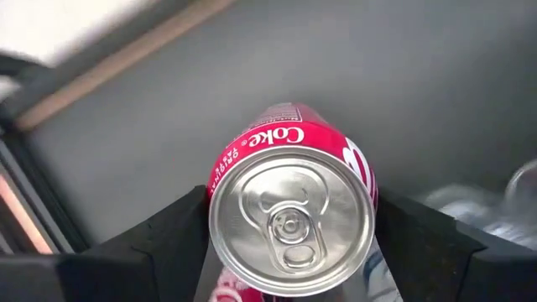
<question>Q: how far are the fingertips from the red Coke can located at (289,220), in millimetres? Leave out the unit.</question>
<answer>22</answer>
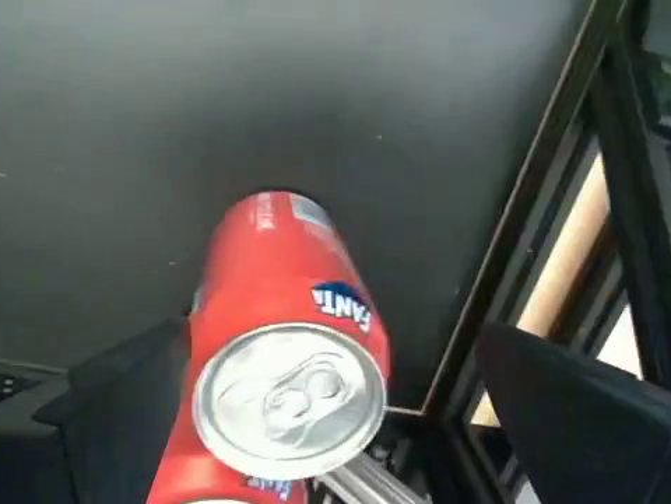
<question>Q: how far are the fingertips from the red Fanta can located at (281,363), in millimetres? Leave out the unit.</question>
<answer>29</answer>
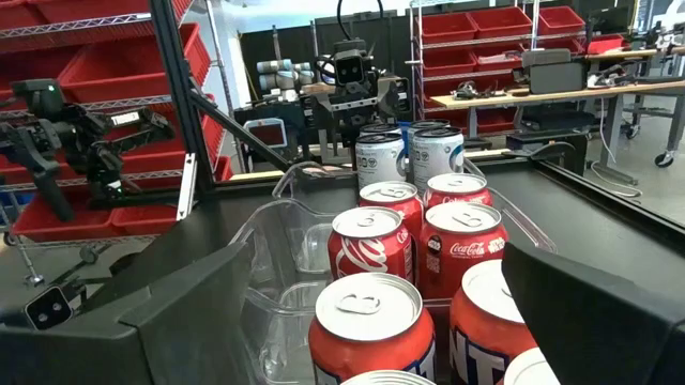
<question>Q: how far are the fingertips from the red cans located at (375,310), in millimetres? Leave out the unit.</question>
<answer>71</answer>
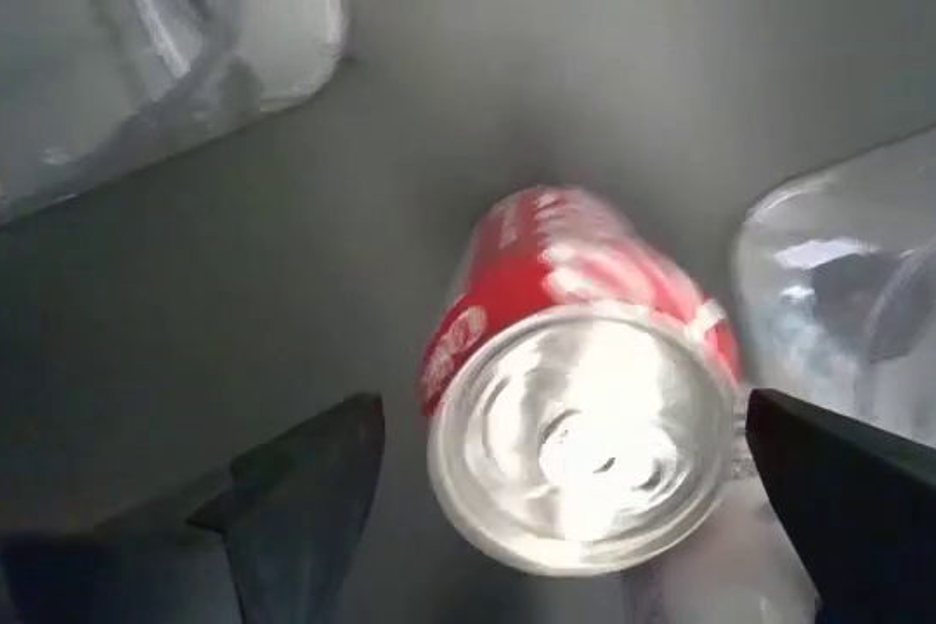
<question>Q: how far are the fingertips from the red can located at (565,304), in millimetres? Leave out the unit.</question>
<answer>27</answer>
